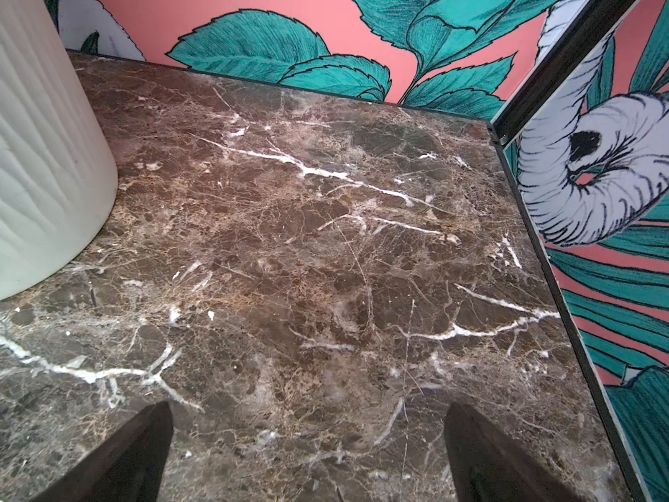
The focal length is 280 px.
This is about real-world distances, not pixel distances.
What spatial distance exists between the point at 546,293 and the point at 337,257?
0.237 metres

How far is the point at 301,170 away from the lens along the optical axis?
0.341m

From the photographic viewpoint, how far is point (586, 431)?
0.886ft

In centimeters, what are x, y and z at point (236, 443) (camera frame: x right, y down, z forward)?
(-7.4, 13.4, 19.8)

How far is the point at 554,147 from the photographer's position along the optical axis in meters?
0.449

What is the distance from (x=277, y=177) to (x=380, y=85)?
0.831ft

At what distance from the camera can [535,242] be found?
37.6 cm

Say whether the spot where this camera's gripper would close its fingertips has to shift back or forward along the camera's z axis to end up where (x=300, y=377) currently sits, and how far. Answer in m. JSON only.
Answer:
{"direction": "forward", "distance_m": 0.139}

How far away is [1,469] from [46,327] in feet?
0.290

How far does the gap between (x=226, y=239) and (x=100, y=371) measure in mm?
143

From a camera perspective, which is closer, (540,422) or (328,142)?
(540,422)

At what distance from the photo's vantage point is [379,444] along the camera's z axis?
0.222 m

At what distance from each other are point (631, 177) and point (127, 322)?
537 millimetres

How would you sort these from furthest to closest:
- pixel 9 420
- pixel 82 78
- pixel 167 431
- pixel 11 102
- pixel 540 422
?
1. pixel 82 78
2. pixel 540 422
3. pixel 9 420
4. pixel 11 102
5. pixel 167 431

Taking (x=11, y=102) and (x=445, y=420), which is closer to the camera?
(x=445, y=420)

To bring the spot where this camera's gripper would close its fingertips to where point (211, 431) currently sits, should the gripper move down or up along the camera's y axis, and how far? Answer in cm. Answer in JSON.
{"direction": "down", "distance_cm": 7.3}

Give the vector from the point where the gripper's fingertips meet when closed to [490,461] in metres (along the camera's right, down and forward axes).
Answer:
(0.048, -0.007, -0.023)

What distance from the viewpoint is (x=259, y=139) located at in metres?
0.349

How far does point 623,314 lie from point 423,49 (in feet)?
1.297

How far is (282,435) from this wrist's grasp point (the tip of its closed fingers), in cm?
14.3

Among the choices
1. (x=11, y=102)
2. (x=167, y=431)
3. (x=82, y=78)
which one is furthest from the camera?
(x=82, y=78)

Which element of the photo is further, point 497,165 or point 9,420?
point 497,165

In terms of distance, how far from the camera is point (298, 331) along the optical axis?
9.79 inches

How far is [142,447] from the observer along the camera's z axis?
0.073m

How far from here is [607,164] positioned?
1.242 ft

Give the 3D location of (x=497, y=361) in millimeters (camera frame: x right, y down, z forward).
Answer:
(153, 99, 282)

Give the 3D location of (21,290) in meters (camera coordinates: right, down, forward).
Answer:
(-0.257, 0.029, 0.203)
